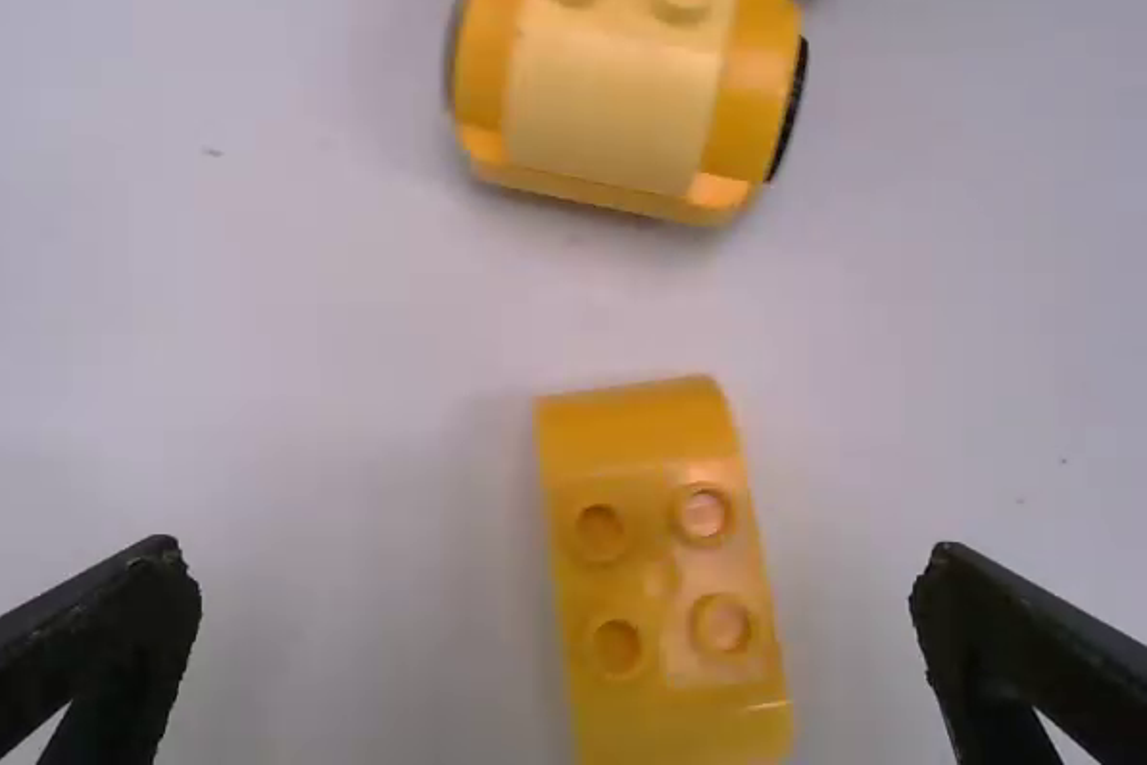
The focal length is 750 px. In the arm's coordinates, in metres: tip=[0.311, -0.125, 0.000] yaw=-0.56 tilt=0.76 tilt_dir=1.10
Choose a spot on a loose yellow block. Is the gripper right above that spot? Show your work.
Loose yellow block: at (661, 571)
Spot straight below the gripper: (562, 577)
Offset right in the image ≈ 0.014 m
Offset up in the image ≈ 0.000 m
Image right, in the arm's axes = (cos(yaw), sin(yaw)) = (cos(-0.56), sin(-0.56)) = (0.847, -0.531)
Image up, in the arm's axes = (-sin(yaw), cos(yaw)) = (0.531, 0.847)
Move = offset right × image right + offset up × image up = 0.014 × (0.847, -0.531) + 0.000 × (0.531, 0.847) = (0.012, -0.007) m
New position = tip + move = (0.311, -0.125) + (0.012, -0.007) = (0.323, -0.132) m
Length of the move = √(0.012² + (-0.007)²) = 0.014 m
Lined up (within 0.02 m)? 0.014 < 0.02, so yes
